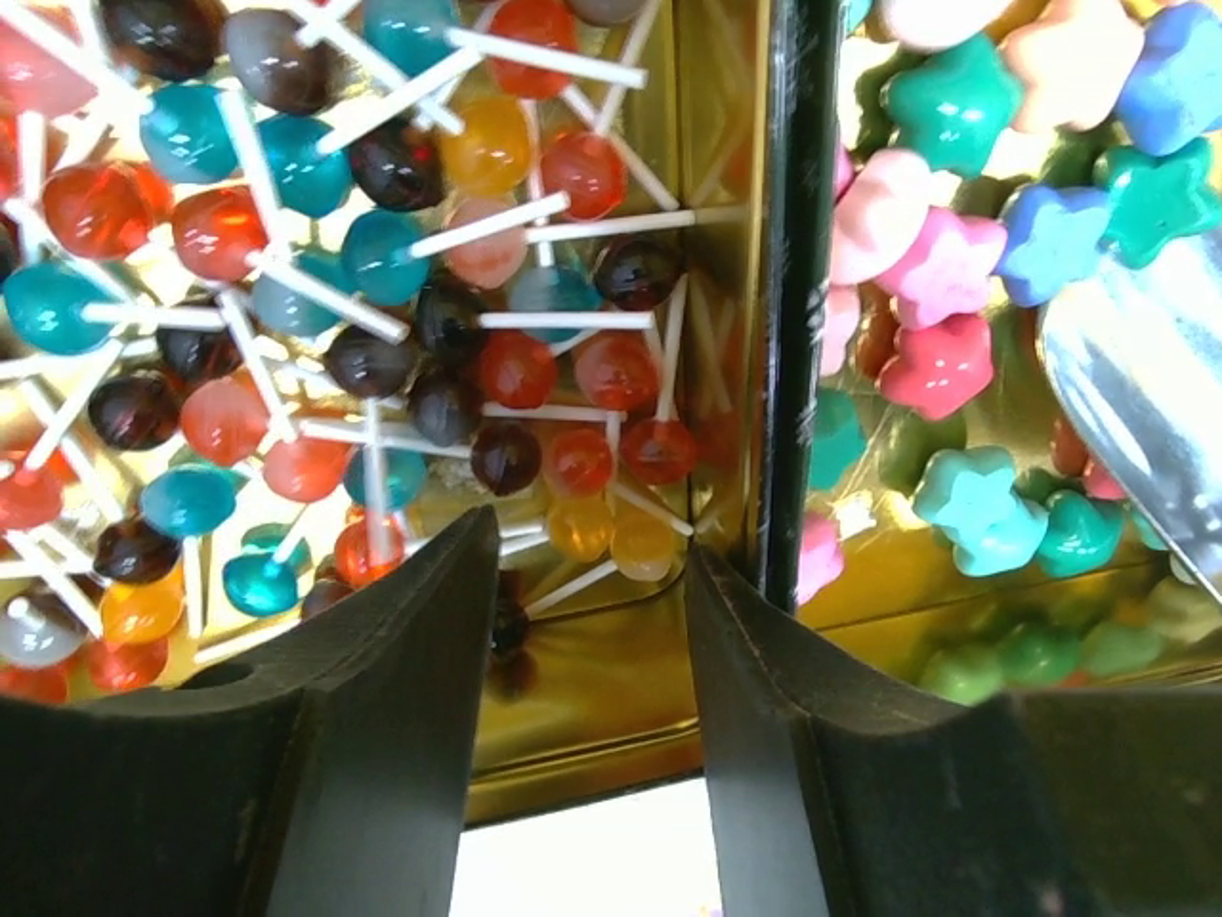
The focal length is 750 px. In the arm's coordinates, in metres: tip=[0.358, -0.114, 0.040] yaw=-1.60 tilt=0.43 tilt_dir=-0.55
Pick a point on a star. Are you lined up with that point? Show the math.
Star: at (1072, 94)
Spot straight below the gripper: (577, 541)
Gap right in the picture: about 0.084 m
Gap up in the picture: about 0.082 m
Picture right, in the arm's axes = (cos(yaw), sin(yaw)) = (cos(-1.60), sin(-1.60)) = (-0.029, -1.000)
Picture up, in the arm's axes = (-sin(yaw), cos(yaw)) = (1.000, -0.029)
Move = gap right * picture right + gap up * picture up = 0.084 * (-0.029, -1.000) + 0.082 * (1.000, -0.029) = (0.080, -0.086) m
Goal = tip + move = (0.358, -0.114) + (0.080, -0.086) = (0.438, -0.200) m
Length of the move = sqrt(0.080^2 + (-0.086)^2) = 0.117 m
Lined up (within 0.02 m)? 0.117 >= 0.02, so no
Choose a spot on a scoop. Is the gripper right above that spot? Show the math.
Scoop: at (1131, 339)
Spot straight below the gripper: (577, 541)
Gap right in the picture: about 0.114 m
Gap up in the picture: about 0.037 m
Picture right, in the arm's axes = (cos(yaw), sin(yaw)) = (cos(-1.60), sin(-1.60)) = (-0.029, -1.000)
Picture up, in the arm's axes = (-sin(yaw), cos(yaw)) = (1.000, -0.029)
Move = gap right * picture right + gap up * picture up = 0.114 * (-0.029, -1.000) + 0.037 * (1.000, -0.029) = (0.034, -0.115) m
Goal = tip + move = (0.358, -0.114) + (0.034, -0.115) = (0.392, -0.229) m
Length of the move = sqrt(0.034^2 + (-0.115)^2) = 0.120 m
Lined up (within 0.02 m)? 0.120 >= 0.02, so no
